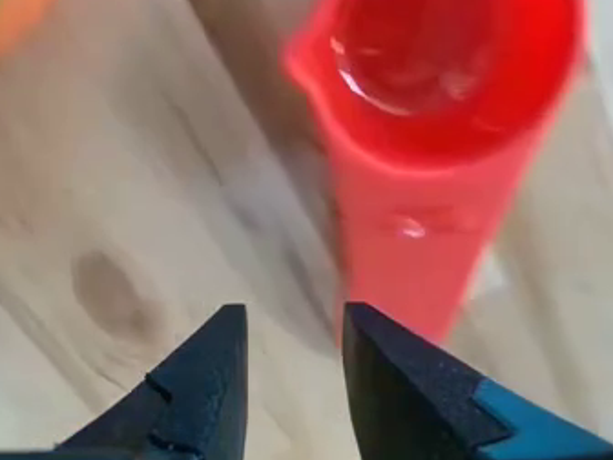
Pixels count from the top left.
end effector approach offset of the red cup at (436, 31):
6.0 cm
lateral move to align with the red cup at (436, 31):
right: 3.7 cm
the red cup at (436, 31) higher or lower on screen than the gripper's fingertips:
higher
